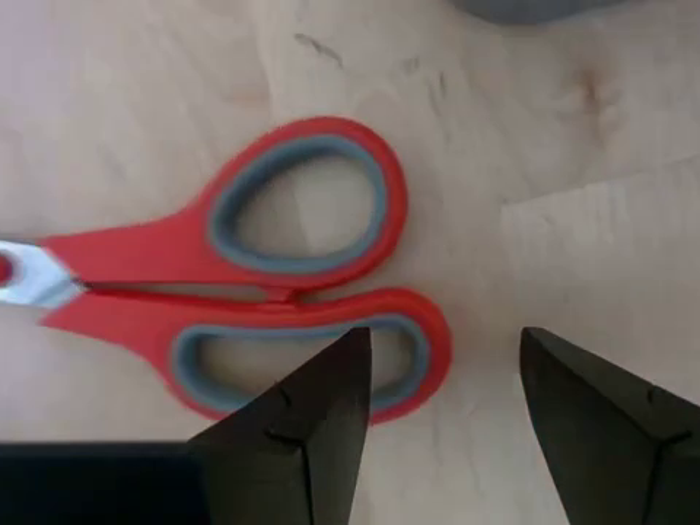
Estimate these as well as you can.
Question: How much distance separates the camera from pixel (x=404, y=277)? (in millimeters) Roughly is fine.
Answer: 116 mm

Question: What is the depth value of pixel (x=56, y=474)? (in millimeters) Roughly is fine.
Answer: 37 mm

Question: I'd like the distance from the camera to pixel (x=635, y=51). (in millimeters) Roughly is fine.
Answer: 99 mm

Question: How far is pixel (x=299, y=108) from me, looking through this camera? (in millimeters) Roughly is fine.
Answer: 119 mm

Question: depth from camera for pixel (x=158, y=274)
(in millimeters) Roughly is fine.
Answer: 126 mm

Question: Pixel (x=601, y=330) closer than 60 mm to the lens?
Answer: no

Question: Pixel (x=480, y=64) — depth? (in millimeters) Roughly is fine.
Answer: 107 mm

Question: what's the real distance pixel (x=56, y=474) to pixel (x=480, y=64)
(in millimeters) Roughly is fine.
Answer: 107 mm

